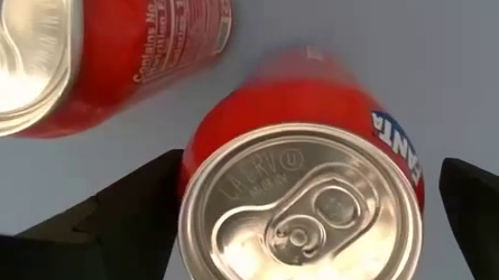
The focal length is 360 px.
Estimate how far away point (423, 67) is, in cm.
17.3
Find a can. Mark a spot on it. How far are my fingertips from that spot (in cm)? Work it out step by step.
Where the fingertips would meet: at (321, 174), depth ≈ 10.9 cm
Can: at (302, 179), depth ≈ 7.7 cm
Ahead = object depth - fingertip depth = 7.7 - 10.9 = -3.2 cm
Right of the fingertips ≈ -0.7 cm
Down from the fingertips ≈ -0.4 cm
Straight-line distance = sqrt(ahead^2 + right^2 + down^2) = sqrt((-3.2)^2 + (-0.7)^2 + (-0.4)^2) = 3.3 cm
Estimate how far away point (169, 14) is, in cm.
8.7
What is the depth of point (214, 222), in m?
0.08
